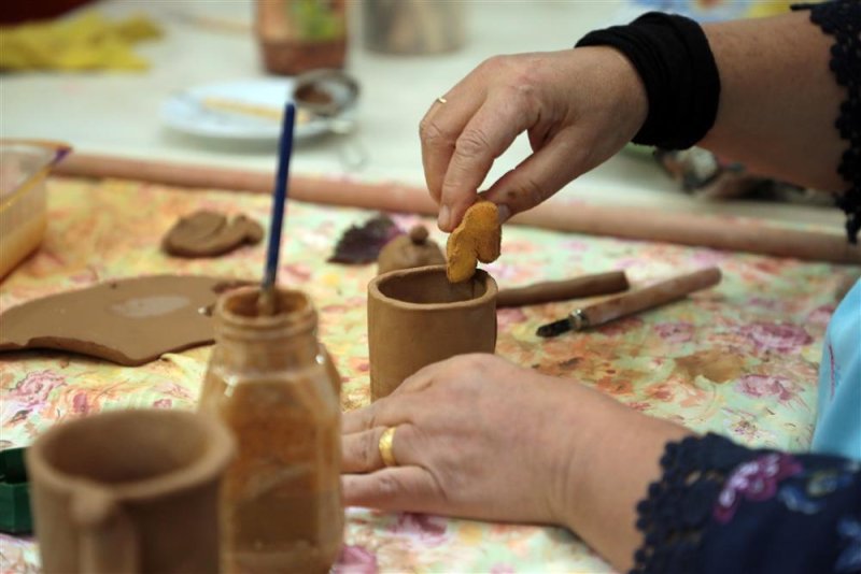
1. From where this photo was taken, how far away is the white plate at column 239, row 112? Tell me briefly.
The depth is 1.62 metres.
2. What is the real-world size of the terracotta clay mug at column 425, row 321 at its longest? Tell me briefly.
It comes to about 0.08 metres.
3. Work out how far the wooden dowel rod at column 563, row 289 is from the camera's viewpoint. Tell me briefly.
Around 1.21 metres.
